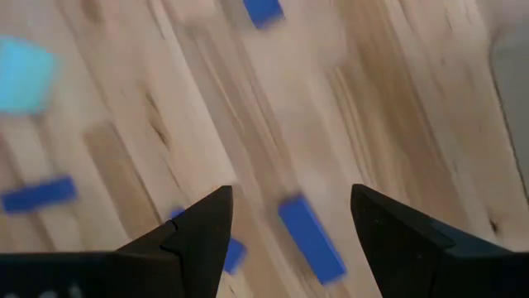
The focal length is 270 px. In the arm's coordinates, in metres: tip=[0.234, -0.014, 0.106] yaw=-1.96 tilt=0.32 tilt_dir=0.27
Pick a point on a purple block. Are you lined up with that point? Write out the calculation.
Purple block: at (312, 240)
Going straight down, the gripper lands at: (310, 156)
Error right in the image ~ 0.004 m
Error up in the image ~ -0.072 m
Image right, in the arm's axes = (cos(yaw), sin(yaw)) = (cos(-1.96), sin(-1.96)) = (-0.379, -0.925)
Image up, in the arm's axes = (-sin(yaw), cos(yaw)) = (0.925, -0.379)
Move = error right * image right + error up * image up = 0.004 * (-0.379, -0.925) + (-0.072) * (0.925, -0.379) = (-0.068, 0.024) m
New position = tip + move = (0.234, -0.014) + (-0.068, 0.024) = (0.166, 0.010) m
Length of the move = sqrt((-0.068)**2 + 0.024**2) = 0.072 m
Lined up (within 0.02 m)? 0.072 >= 0.02, so no
